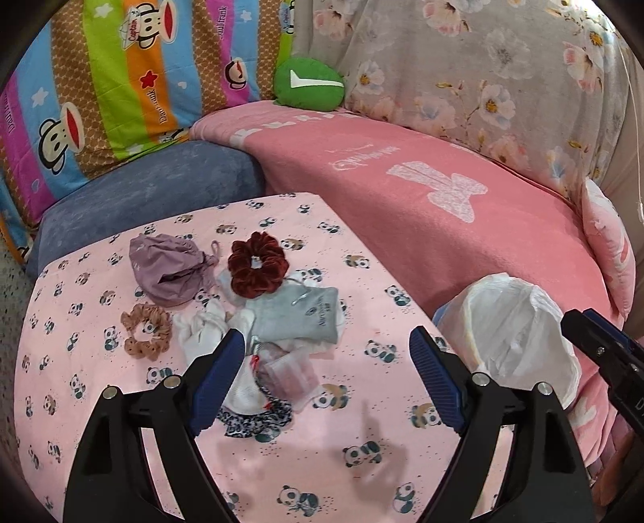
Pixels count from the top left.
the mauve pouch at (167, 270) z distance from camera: 23.8 centimetres.
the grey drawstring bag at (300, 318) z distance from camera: 23.0 centimetres.
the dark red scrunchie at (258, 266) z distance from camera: 25.3 centimetres.
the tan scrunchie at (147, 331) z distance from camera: 23.0 centimetres.
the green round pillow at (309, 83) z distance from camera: 93.0 centimetres.
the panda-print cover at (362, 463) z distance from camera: 16.7 centimetres.
